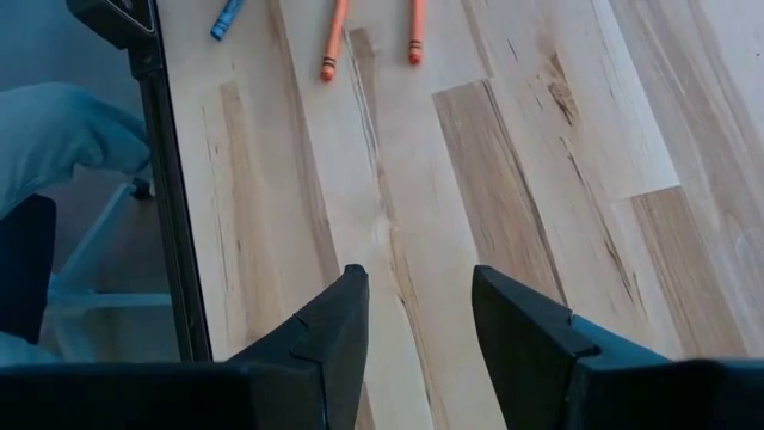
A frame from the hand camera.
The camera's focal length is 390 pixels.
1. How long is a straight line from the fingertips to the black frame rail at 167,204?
232 mm
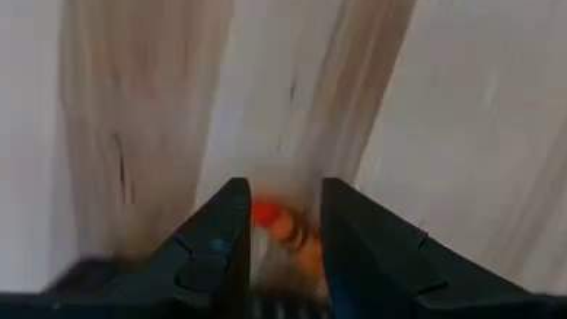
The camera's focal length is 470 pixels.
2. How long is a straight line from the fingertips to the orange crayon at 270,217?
30 mm
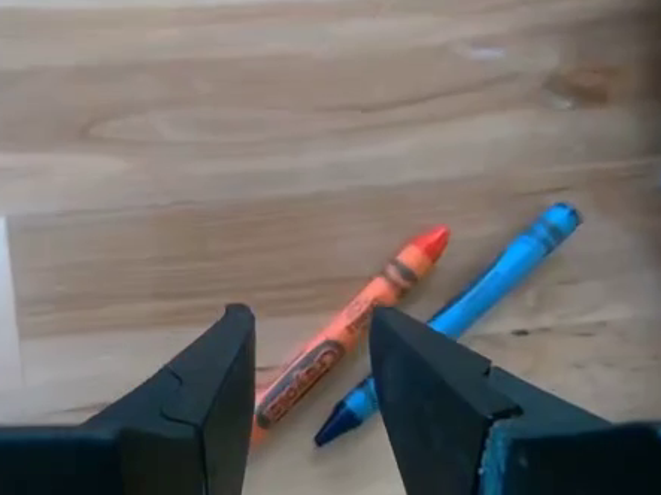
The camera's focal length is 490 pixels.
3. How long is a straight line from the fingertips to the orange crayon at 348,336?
21 mm
